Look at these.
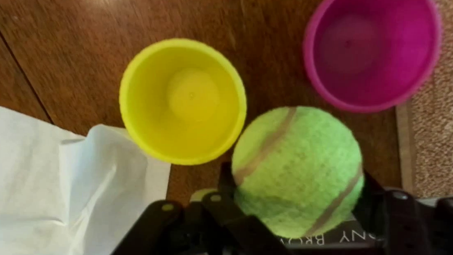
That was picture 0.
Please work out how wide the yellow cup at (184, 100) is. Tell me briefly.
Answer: Something like 5.9 cm.
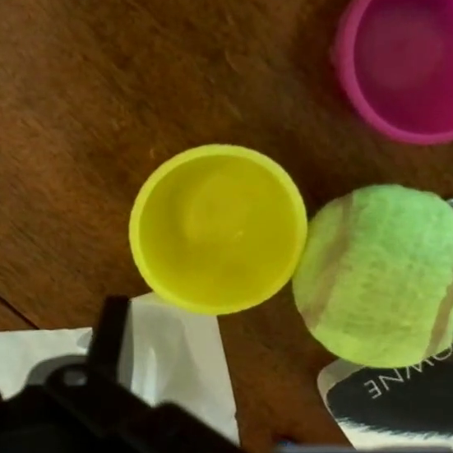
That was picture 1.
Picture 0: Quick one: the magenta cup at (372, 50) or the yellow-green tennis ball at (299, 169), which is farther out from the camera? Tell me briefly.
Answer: That would be the magenta cup.
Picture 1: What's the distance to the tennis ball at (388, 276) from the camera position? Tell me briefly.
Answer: Somewhere near 18.5 cm.
